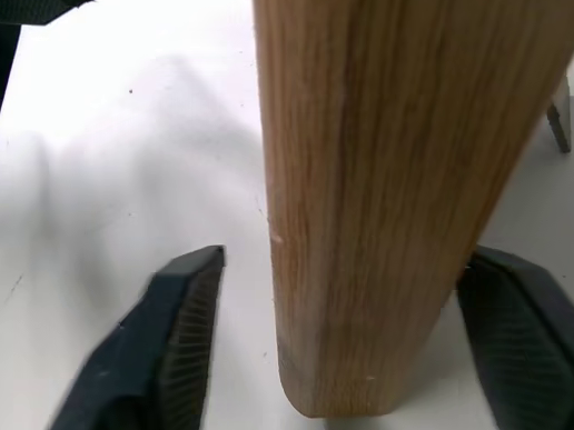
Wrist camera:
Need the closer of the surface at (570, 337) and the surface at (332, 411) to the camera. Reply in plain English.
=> the surface at (570, 337)
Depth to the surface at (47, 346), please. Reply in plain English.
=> Looks like 16.4 centimeters.
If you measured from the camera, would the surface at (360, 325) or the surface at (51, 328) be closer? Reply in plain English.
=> The surface at (360, 325) sits closer.
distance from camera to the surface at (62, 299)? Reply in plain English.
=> Maybe 17.7 centimeters.
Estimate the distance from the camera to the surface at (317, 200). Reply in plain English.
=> Roughly 6.2 centimeters.
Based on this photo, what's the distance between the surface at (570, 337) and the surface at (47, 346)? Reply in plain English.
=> roughly 16.9 centimeters
